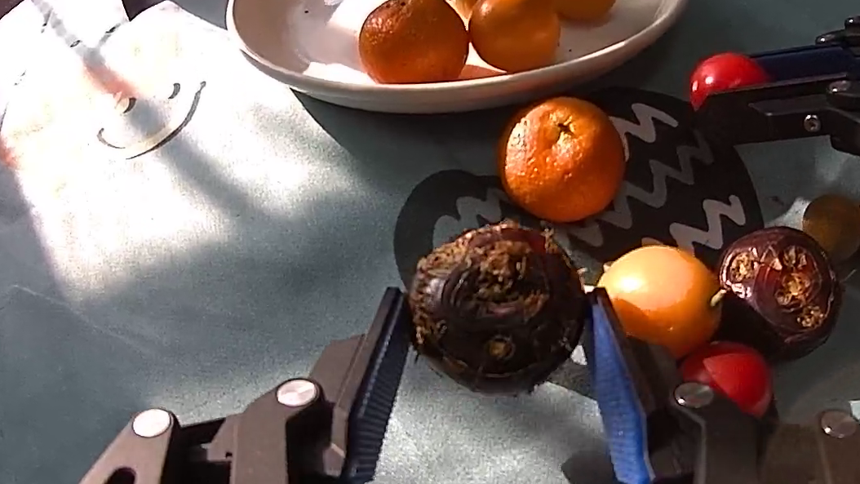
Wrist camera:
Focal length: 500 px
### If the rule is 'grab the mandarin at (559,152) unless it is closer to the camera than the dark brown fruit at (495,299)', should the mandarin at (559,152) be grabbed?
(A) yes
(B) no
(A)

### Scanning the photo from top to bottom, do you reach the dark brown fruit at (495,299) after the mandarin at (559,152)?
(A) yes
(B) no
(A)

